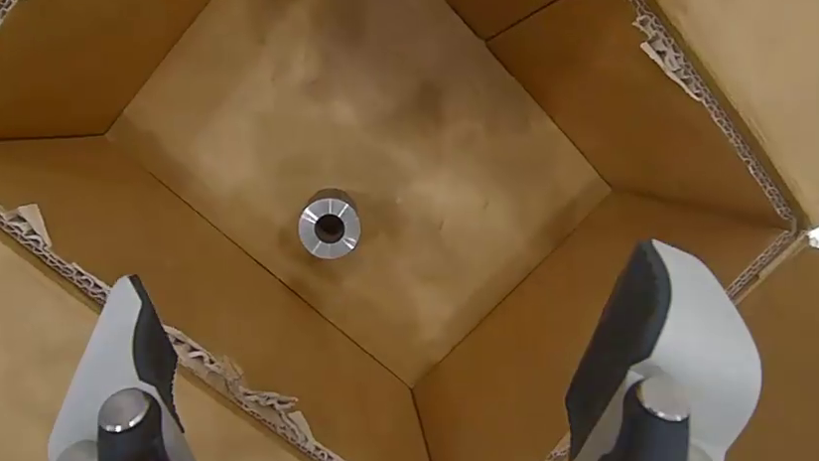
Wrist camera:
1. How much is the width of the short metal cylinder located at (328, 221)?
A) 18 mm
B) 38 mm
B
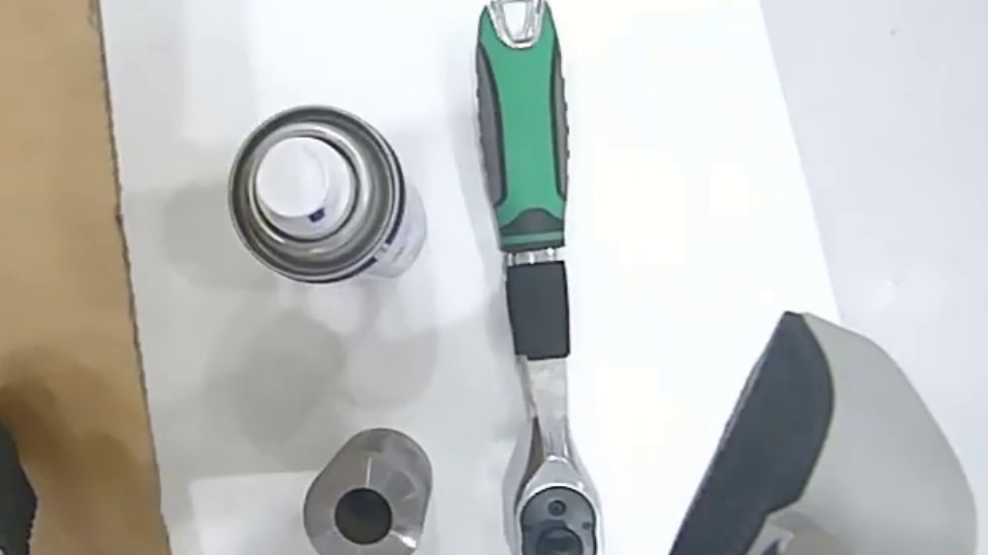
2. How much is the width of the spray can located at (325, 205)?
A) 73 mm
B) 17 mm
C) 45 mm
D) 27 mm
C
